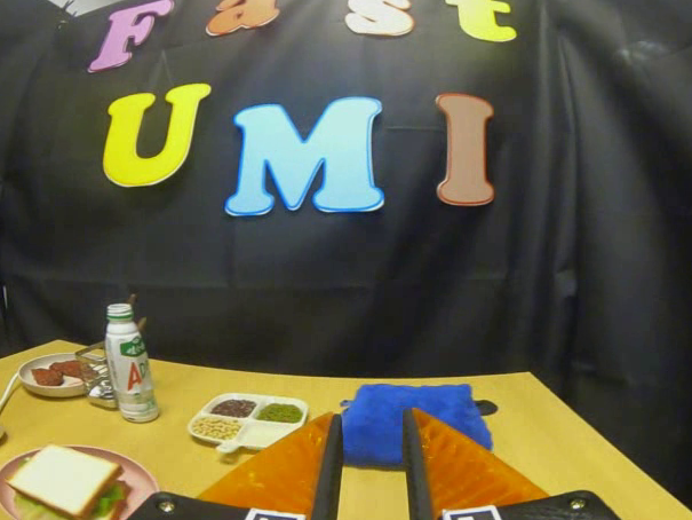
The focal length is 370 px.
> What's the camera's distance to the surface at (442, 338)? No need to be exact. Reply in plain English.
The surface at (442, 338) sits 81 centimeters from the camera.
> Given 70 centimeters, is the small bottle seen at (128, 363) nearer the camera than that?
yes
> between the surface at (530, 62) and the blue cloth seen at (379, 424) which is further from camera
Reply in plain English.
When the surface at (530, 62) and the blue cloth seen at (379, 424) are compared by camera distance, the farther is the surface at (530, 62).
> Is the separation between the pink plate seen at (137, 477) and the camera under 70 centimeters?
yes
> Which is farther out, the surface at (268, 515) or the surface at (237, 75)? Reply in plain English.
Of the surface at (268, 515) and the surface at (237, 75), the camera is farther from the surface at (237, 75).
